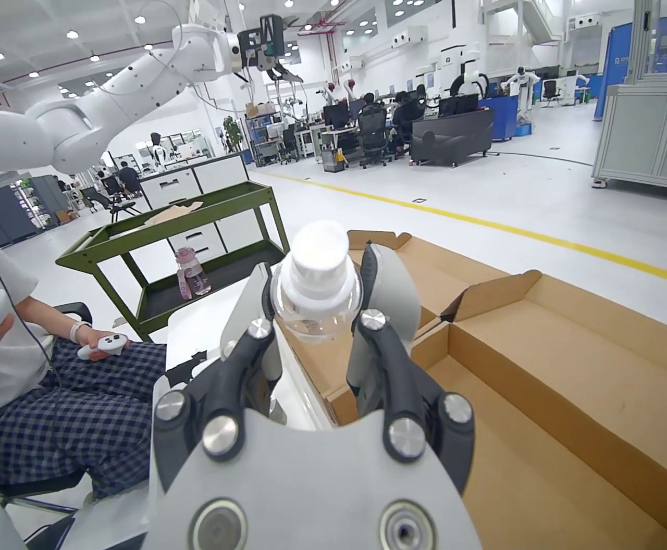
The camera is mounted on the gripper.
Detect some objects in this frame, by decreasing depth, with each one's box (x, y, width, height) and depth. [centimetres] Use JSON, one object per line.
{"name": "black office chair", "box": [279, 124, 20, 41], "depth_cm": 613.0}
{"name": "green potted plant", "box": [223, 116, 29, 48], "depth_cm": 586.4}
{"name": "black office chair", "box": [543, 80, 17, 27], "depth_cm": 536.7}
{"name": "black office chair", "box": [82, 188, 59, 35], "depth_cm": 476.4}
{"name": "black computer monitor", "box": [323, 103, 27, 26], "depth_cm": 464.8}
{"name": "black computer monitor", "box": [349, 99, 15, 23], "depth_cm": 440.5}
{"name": "black office chair", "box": [357, 104, 34, 65], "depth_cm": 404.5}
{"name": "black computer monitor", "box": [438, 94, 40, 24], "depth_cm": 335.2}
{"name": "green metal cart", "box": [56, 181, 233, 159], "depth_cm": 113.0}
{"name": "pink water bottle", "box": [176, 247, 35, 49], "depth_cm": 108.1}
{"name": "brown cardboard box", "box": [281, 231, 227, 194], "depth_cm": 54.6}

